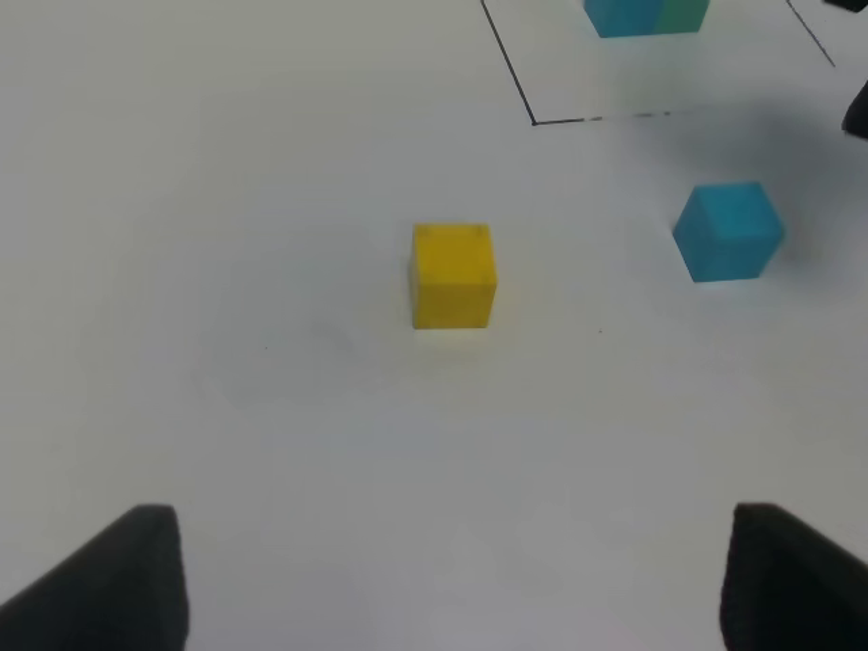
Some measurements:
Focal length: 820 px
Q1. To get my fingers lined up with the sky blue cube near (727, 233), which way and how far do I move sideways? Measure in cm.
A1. Right: 15.3 centimetres

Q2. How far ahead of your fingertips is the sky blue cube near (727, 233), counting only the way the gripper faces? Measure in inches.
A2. 13.0 inches

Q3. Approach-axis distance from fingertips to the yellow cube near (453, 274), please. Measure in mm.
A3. 288 millimetres

